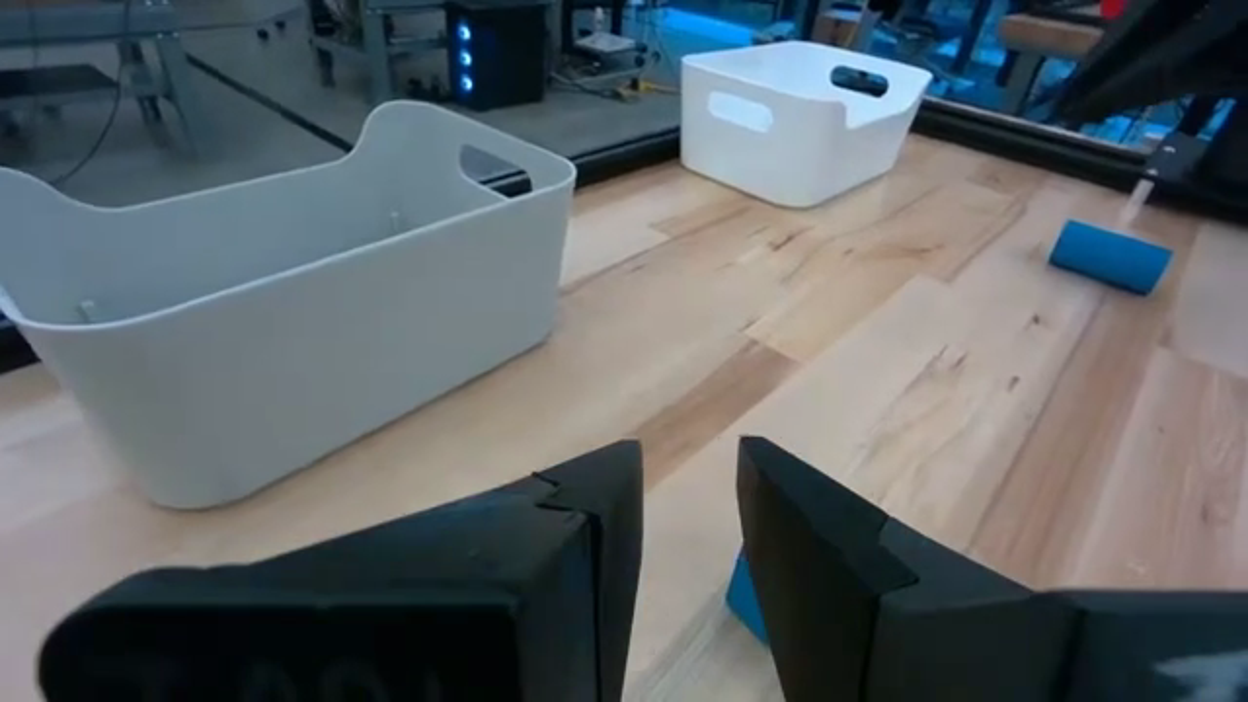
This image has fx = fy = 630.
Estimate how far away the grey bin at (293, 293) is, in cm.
20.6
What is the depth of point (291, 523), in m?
0.21
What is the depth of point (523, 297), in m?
0.28
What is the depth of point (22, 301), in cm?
23.1
